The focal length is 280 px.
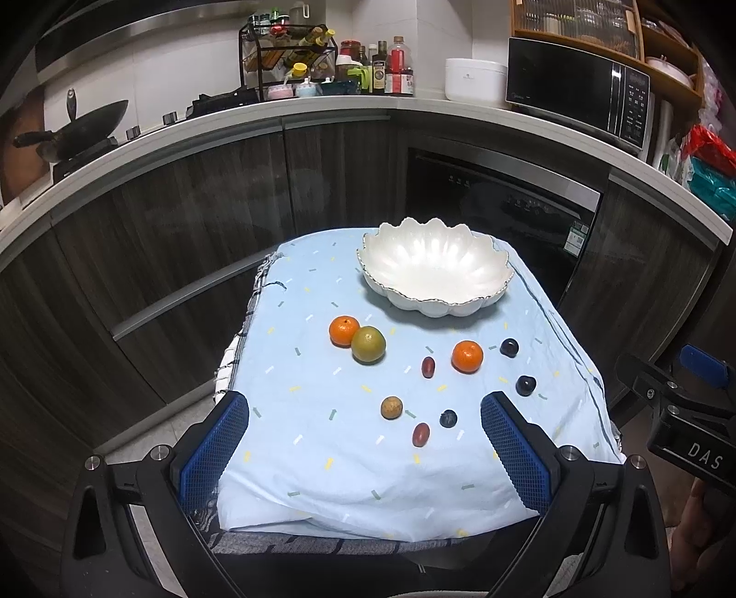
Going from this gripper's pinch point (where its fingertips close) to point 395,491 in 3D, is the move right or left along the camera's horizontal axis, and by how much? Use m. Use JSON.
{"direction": "right", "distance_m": 0.037}

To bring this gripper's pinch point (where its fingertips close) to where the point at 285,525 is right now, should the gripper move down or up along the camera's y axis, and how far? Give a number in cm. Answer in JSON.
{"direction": "down", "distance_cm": 16.9}

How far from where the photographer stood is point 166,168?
429 millimetres

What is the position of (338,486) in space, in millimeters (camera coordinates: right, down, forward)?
(-25, 186, 265)

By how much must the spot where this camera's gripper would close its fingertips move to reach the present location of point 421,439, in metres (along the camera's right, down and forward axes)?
(0.068, 0.107, 0.164)

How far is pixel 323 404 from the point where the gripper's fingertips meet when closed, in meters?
0.23

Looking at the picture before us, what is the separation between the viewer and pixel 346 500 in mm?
257

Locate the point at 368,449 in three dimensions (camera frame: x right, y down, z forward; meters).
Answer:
(0.007, 0.154, 0.297)

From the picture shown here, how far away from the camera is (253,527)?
203 millimetres

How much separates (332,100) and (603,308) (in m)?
0.85

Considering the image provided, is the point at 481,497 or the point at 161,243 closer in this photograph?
the point at 481,497

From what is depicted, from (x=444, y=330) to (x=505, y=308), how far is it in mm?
137

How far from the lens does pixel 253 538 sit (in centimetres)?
19.6

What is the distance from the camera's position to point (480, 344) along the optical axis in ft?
1.35

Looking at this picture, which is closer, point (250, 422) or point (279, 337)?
point (250, 422)

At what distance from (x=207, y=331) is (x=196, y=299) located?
113mm

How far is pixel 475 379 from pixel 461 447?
10.7 cm

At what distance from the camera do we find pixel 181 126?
14.96 inches

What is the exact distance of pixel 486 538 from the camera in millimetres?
221

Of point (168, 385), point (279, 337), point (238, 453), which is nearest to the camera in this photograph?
point (238, 453)

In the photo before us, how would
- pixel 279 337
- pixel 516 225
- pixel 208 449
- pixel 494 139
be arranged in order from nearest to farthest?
pixel 208 449 → pixel 279 337 → pixel 494 139 → pixel 516 225

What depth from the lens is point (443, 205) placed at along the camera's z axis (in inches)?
31.18

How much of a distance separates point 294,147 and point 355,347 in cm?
53.5

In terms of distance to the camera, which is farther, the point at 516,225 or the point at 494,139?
the point at 516,225

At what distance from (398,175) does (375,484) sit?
88.4 centimetres

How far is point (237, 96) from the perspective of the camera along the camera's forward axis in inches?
22.33

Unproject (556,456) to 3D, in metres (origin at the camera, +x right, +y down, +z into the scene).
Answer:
(0.058, 0.042, 0.061)
